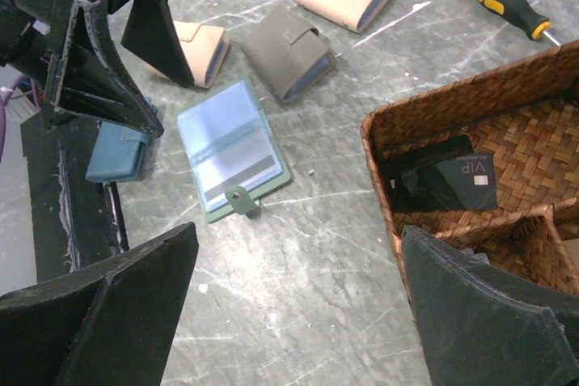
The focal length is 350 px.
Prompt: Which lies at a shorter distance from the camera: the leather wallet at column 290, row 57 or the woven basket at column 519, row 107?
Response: the woven basket

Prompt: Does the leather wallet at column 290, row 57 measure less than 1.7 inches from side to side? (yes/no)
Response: no

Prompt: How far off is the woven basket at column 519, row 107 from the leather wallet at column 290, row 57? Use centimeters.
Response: approximately 23.8 centimeters

